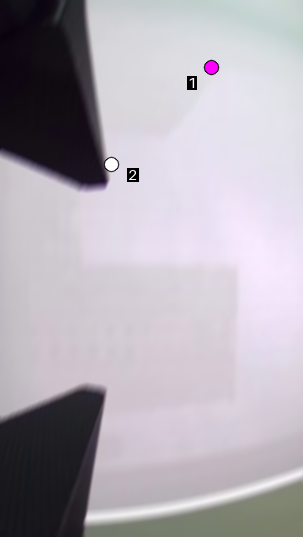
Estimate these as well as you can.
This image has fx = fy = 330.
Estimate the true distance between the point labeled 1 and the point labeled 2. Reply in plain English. The direct distance between the point labeled 1 and the point labeled 2 works out to 399 mm.
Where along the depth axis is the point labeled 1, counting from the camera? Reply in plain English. The point labeled 1 has a depth from the camera of 726 mm.
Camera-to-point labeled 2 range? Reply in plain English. The depth of the point labeled 2 is 651 mm.
